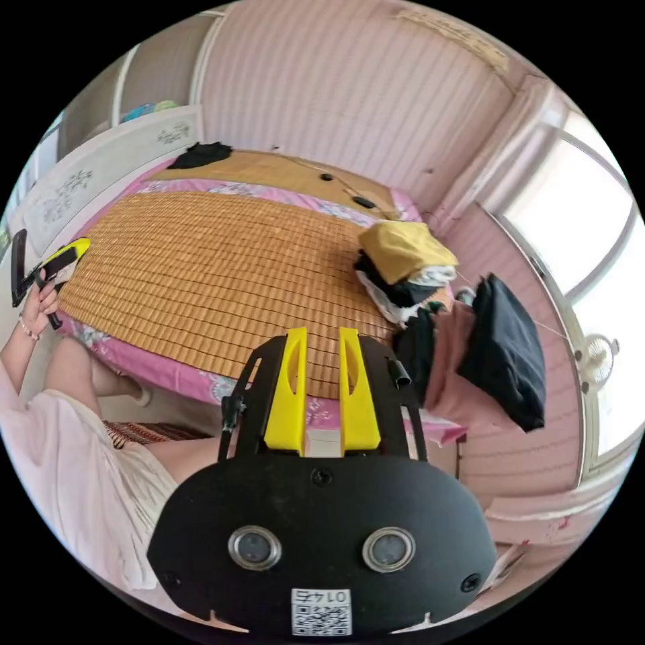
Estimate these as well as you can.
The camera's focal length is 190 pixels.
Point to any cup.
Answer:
not in this picture
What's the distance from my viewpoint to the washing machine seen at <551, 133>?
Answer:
not in view
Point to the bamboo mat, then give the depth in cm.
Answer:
<216, 269>, 55.4 cm
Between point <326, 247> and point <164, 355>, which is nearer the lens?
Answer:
point <164, 355>
